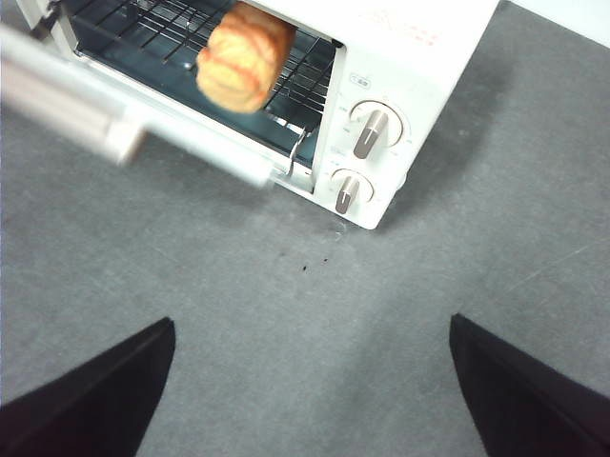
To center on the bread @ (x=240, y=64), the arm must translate left.
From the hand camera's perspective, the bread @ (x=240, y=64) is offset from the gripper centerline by 2.7 in up.
